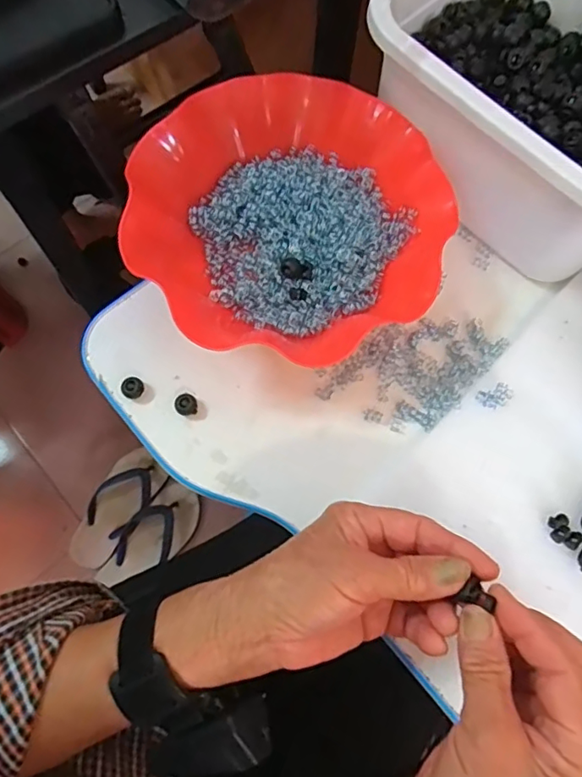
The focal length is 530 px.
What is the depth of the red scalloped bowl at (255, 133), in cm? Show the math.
Edge pixels: (118, 227), (458, 227)
True span ≈ 25.2 cm
Span in the image = 458 - 118 = 340 px
Distance from the camera = focal length × true span / span in the image = 530 × 25.2 / 340 = 39.3 cm
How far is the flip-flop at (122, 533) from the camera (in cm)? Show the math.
Edge pixels: (121, 458), (121, 566)
True span ≈ 19.5 cm
Span in the image = 566 - 458 = 108 px
Distance from the camera = focal length × true span / span in the image = 530 × 19.5 / 108 = 95.7 cm
